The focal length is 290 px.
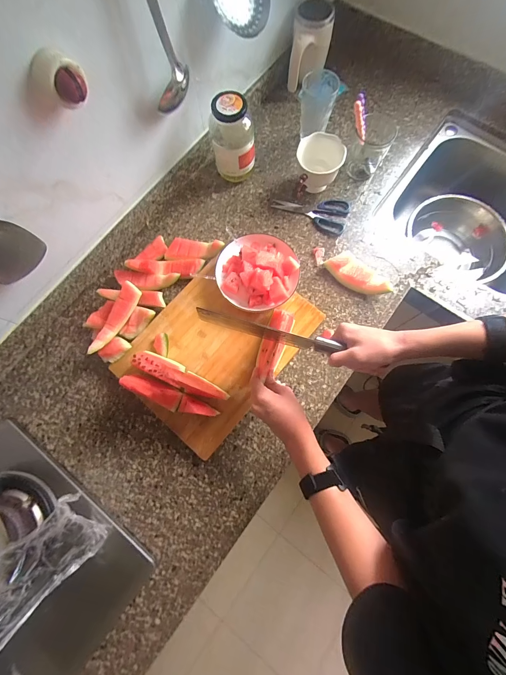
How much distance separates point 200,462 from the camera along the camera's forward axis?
56.5 cm

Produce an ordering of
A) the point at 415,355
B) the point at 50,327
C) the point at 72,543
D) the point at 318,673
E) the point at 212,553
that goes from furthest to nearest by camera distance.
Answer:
the point at 318,673 > the point at 50,327 > the point at 212,553 > the point at 72,543 > the point at 415,355

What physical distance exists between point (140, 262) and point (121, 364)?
22.2 centimetres

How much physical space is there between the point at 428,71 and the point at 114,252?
97.9 cm

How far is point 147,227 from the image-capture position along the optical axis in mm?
688

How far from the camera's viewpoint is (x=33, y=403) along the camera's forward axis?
1.960 ft

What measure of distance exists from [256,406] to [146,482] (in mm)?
286

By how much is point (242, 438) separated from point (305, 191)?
1.931 feet

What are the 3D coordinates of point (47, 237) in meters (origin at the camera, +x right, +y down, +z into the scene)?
(-0.373, -0.181, 0.524)

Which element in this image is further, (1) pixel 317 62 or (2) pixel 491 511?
(1) pixel 317 62

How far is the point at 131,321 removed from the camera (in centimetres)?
60.6

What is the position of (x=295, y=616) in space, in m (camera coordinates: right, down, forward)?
(0.172, 1.131, 1.175)

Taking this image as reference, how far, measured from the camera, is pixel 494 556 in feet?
0.624

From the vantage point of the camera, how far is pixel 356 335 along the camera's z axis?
0.418 metres

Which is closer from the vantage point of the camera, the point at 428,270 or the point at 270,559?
the point at 428,270

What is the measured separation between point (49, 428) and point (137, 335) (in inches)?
10.02

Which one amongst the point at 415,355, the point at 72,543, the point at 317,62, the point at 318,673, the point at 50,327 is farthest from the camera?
the point at 318,673

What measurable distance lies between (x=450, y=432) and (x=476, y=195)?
78.9 cm

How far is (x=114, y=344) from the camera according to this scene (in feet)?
1.881

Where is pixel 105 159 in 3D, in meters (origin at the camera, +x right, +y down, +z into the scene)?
(-0.268, -0.324, 0.523)

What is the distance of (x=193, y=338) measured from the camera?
0.598 metres

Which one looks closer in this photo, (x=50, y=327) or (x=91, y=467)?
(x=91, y=467)

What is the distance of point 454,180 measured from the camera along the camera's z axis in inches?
32.60
